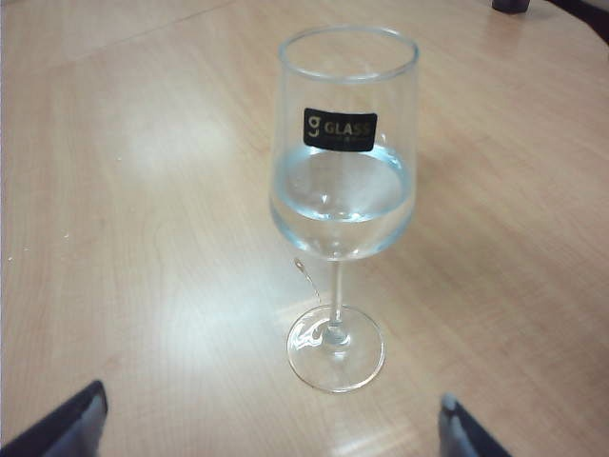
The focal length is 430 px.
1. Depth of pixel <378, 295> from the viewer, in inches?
14.5 inches
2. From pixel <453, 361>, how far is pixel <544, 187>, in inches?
10.2 inches
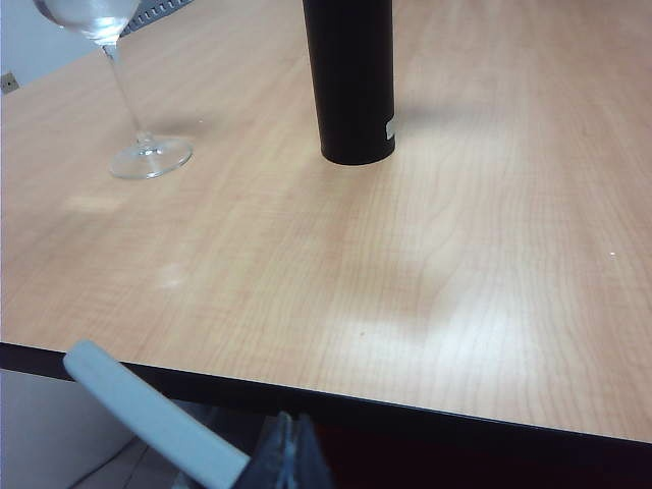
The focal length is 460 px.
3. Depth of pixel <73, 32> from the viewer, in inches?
13.5 inches
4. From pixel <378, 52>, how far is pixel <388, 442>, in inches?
10.5 inches
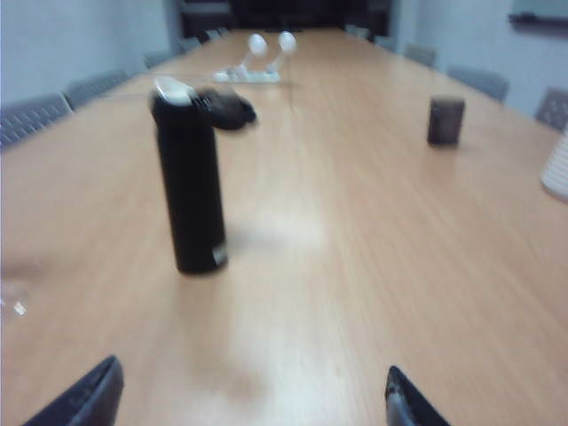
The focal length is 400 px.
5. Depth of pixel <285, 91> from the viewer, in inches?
67.3 inches
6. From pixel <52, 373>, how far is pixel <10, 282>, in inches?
7.6 inches
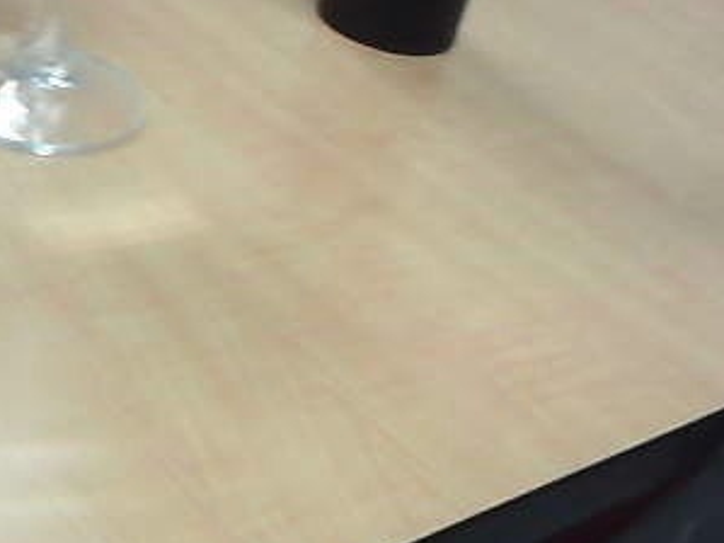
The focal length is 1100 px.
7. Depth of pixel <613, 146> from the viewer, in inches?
18.7 inches
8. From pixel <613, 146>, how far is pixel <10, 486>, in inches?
12.4 inches
